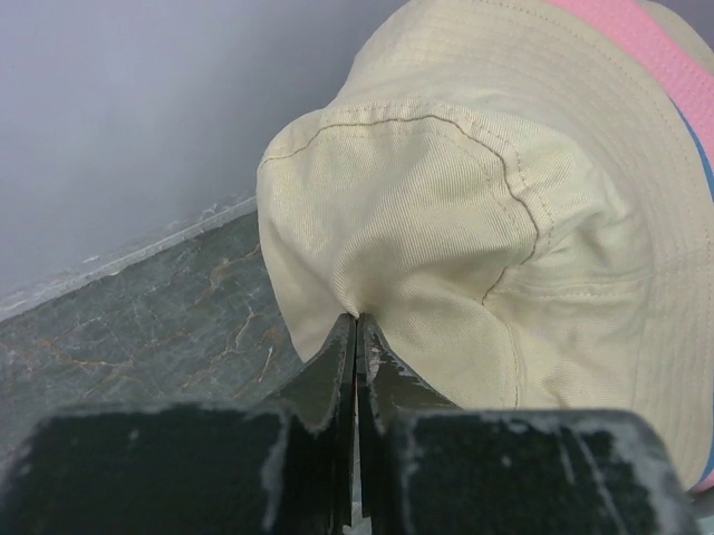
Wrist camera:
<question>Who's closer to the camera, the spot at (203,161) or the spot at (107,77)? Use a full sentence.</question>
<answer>Comparing how far the spot at (203,161) and the spot at (107,77) are from the camera, the nearer is the spot at (107,77).</answer>
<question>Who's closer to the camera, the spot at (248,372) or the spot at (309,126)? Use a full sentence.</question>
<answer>Comparing how far the spot at (248,372) and the spot at (309,126) are from the camera, the nearer is the spot at (309,126).</answer>
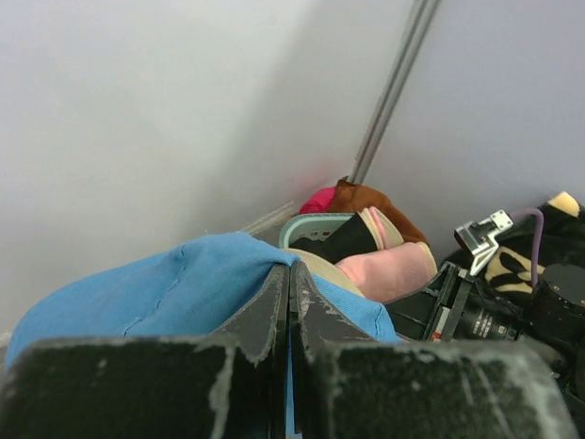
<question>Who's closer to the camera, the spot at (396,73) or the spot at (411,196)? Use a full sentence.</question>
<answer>Comparing how far the spot at (396,73) and the spot at (411,196) are from the camera, the nearer is the spot at (396,73).</answer>
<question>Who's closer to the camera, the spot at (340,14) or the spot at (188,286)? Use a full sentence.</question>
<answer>Comparing how far the spot at (340,14) and the spot at (188,286) are from the camera, the nearer is the spot at (188,286).</answer>
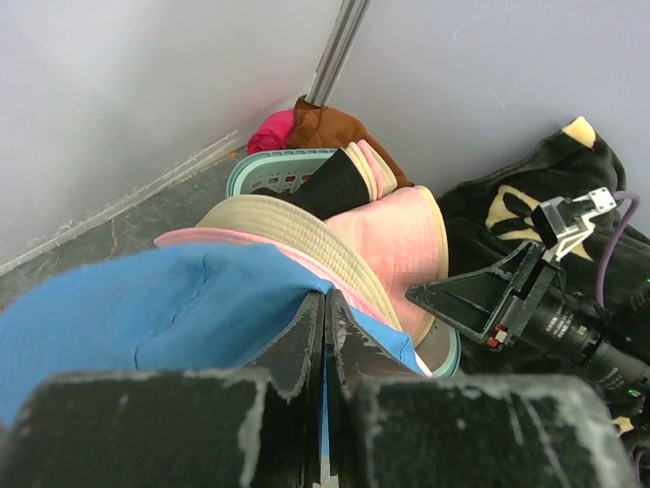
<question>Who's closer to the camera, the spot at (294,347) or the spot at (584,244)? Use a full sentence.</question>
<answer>Comparing how far the spot at (294,347) and the spot at (584,244) are from the camera, the nearer is the spot at (294,347).</answer>
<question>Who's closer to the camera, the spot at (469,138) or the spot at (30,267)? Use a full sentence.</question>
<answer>Comparing how far the spot at (469,138) and the spot at (30,267) are from the camera, the nearer is the spot at (30,267).</answer>
